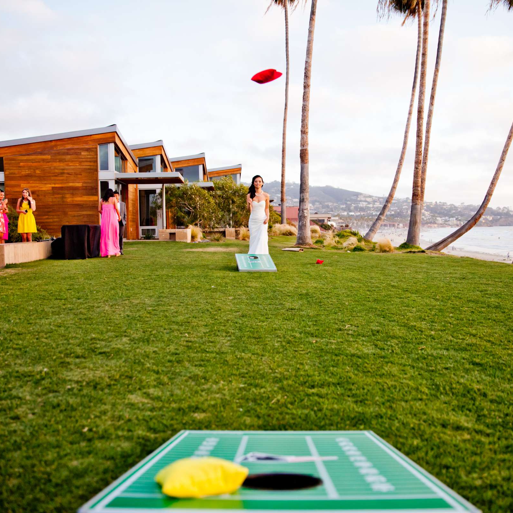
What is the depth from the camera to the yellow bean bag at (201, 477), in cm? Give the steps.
Opposite edges: (155, 477), (246, 477)
True size across the line of sight ≈ 34.4 cm
Size in the image = 246 − 155 = 91 px
Focal length ≈ 380 px
Distance = focal length × true size ÷ size in the image = 380 × 34.4 ÷ 91 = 143.6 cm
